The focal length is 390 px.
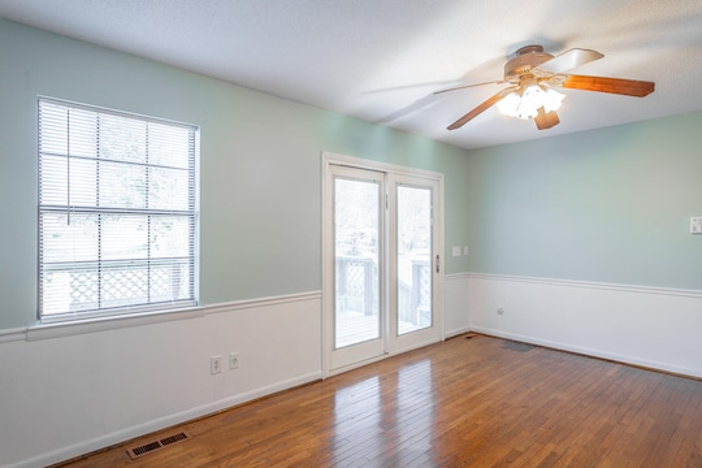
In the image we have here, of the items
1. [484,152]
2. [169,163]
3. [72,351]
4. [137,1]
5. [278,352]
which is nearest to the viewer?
[137,1]

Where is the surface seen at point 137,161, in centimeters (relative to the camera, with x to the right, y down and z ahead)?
(-149, -51, 278)

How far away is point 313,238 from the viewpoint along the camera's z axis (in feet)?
12.2

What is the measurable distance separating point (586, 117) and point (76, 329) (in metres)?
4.69

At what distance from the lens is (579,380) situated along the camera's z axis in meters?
3.63

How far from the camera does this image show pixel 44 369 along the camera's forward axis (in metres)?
2.41

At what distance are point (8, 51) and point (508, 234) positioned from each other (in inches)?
197

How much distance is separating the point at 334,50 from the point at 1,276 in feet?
7.83

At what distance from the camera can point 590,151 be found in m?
4.34

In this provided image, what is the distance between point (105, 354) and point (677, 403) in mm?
4334

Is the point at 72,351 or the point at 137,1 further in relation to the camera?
the point at 72,351

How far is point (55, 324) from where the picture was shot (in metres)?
2.43

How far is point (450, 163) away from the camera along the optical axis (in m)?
5.16

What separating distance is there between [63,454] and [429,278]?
3.75 meters

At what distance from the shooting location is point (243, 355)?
323 centimetres

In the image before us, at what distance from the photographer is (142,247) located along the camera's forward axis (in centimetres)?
279

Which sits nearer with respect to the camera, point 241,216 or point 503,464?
point 503,464

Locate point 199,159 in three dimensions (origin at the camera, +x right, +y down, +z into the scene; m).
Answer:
(-1.15, -0.57, 3.00)

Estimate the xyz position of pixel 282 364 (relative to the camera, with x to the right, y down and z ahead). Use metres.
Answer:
(-0.60, 1.15, 3.48)

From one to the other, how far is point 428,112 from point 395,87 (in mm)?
728

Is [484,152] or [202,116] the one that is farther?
[484,152]

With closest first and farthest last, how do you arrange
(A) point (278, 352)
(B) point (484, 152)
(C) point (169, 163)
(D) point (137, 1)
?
(D) point (137, 1)
(C) point (169, 163)
(A) point (278, 352)
(B) point (484, 152)

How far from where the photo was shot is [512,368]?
396cm
